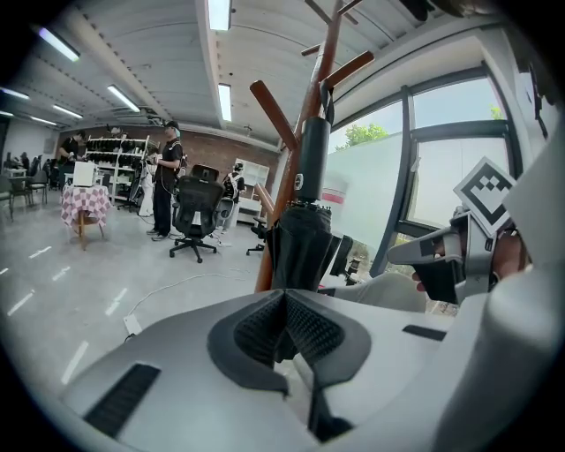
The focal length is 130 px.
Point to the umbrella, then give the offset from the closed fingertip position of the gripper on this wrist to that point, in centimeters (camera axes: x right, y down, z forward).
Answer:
(304, 230), offset (1.0, -4.9, 0.7)

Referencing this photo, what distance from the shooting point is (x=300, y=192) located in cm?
13.3

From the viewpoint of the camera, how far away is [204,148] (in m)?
3.22

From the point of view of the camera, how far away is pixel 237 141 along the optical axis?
11.380ft

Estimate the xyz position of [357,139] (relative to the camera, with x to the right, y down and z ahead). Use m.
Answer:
(1.053, -1.237, 1.561)

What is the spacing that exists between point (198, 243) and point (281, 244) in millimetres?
1994

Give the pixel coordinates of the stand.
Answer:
(321, 79)

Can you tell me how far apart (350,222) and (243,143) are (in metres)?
3.74

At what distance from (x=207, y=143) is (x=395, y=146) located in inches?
169.26

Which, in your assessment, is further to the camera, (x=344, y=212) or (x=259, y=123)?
(x=259, y=123)

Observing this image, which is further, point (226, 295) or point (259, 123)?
point (259, 123)

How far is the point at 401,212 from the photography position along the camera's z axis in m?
0.90

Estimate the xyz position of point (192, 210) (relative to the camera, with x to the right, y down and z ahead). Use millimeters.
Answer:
(-1051, -176, 1353)

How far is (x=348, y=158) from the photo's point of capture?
171.4 cm

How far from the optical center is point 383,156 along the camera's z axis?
1.18 m

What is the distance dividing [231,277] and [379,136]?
2.43 m

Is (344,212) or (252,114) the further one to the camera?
(252,114)

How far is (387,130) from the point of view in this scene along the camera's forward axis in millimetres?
1109

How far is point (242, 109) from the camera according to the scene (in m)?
2.42
